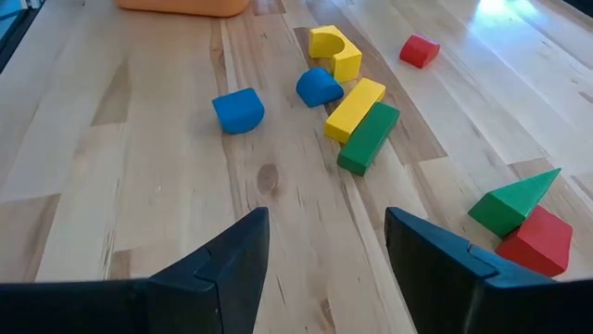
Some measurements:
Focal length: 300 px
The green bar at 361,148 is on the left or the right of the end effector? Horizontally, the green bar at 361,148 is offset from the gripper to the right.
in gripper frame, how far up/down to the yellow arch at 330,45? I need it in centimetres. For the arm to point straight at the yellow arch at 330,45, its up/down shift in the end effector's frame is 6.4 cm up.
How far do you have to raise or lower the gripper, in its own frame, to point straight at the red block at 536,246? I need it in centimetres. For the arm to point straight at the red block at 536,246, its up/down shift in the end effector's frame is 5.2 cm down.
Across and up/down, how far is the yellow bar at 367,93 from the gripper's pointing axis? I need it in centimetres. To line the gripper up with the yellow bar at 367,93 in its own frame, it should move 5.0 cm right and 2.2 cm up.
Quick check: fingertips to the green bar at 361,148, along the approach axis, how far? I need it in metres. For the fingertips to be even with the green bar at 361,148, the arm must advance 0.135 m.
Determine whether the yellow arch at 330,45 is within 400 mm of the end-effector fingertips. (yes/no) yes
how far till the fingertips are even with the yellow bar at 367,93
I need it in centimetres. Moving straight along its axis, the tool tip reaches the level of the yellow bar at 367,93 after 19.0 cm.
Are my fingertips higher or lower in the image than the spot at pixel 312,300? In the image, the fingertips appear higher than the spot at pixel 312,300.
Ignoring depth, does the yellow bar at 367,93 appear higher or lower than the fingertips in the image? The yellow bar at 367,93 is higher in the image.
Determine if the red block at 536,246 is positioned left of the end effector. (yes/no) no
